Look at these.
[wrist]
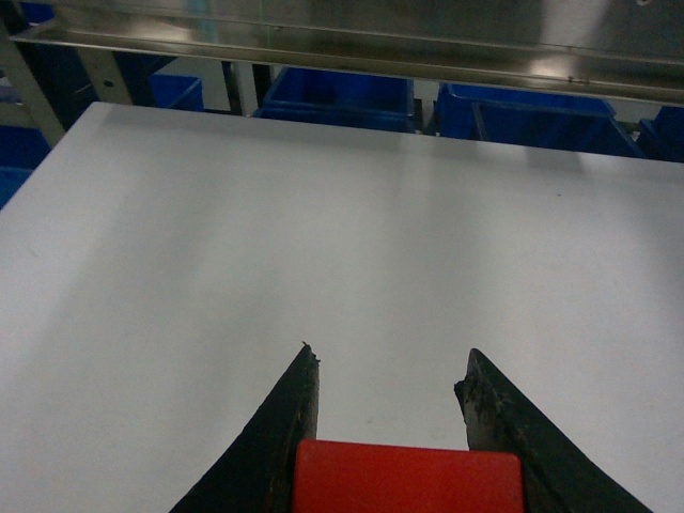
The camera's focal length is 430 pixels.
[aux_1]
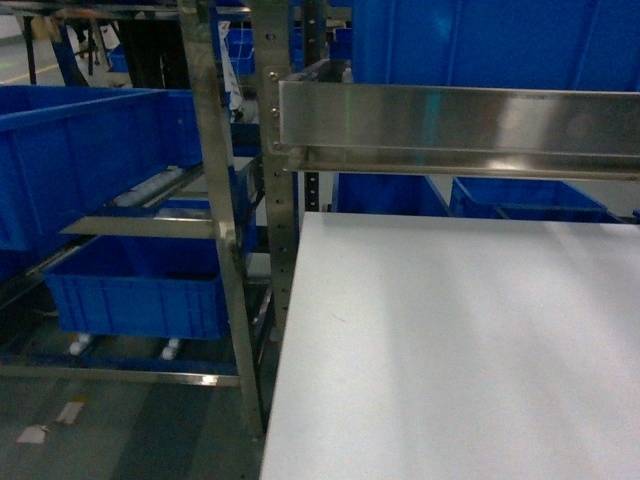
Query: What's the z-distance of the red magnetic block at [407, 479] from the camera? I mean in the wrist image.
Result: 64 millimeters
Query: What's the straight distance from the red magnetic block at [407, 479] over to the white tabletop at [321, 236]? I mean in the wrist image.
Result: 302 millimeters
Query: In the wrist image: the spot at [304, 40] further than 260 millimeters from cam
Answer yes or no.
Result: yes
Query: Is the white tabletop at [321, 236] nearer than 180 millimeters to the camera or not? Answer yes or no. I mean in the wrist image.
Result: no
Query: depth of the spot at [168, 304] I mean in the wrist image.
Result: 312 millimeters
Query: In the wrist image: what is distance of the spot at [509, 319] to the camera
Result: 318 millimeters
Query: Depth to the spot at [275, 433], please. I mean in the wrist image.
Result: 70 millimeters
